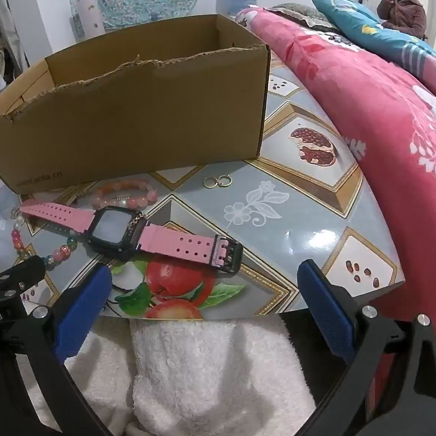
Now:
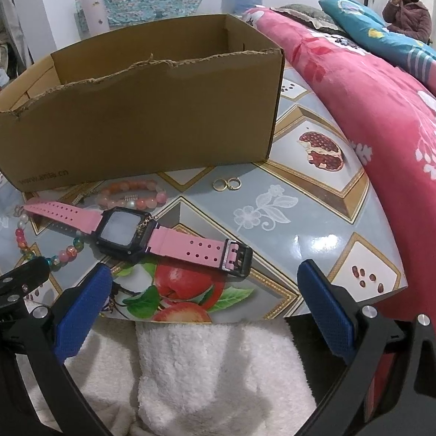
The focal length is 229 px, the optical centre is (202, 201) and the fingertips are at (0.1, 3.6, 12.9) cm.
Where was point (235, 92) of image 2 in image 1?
[221, 89]
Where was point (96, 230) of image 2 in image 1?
[89, 229]
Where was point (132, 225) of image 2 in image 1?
[123, 223]
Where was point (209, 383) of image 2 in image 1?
[202, 380]
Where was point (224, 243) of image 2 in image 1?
[214, 239]
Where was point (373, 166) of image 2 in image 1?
[367, 161]
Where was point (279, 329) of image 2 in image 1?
[273, 326]
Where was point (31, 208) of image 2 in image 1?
[26, 210]
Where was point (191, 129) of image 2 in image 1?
[179, 128]
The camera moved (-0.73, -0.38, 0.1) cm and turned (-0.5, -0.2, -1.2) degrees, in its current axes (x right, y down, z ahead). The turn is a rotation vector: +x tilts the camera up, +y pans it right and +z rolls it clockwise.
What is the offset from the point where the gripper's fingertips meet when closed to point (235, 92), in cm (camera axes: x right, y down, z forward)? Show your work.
Same point in image 1: (221, 89)
Lens distortion: too large to triangulate
Estimated depth ≈ 15.4 cm
Right of the camera ≈ 2.4 cm
Down from the camera ≈ -8.1 cm
From the fingertips = (right, down, depth) - fingertips = (2.4, -8.1, 15.4) - (0.1, 3.6, 12.9) = (2.3, -11.7, 2.5) cm
Would the fingertips close on that exact spot? no
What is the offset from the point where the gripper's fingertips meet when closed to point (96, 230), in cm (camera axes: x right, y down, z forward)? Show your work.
Same point in image 1: (89, 229)
Lens distortion: too large to triangulate
Estimated depth ≈ 17.0 cm
Right of the camera ≈ -8.6 cm
Down from the camera ≈ 2.4 cm
From the fingertips = (right, down, depth) - fingertips = (-8.6, 2.4, 17.0) - (0.1, 3.6, 12.9) = (-8.7, -1.2, 4.1) cm
Would the fingertips close on that exact spot? no
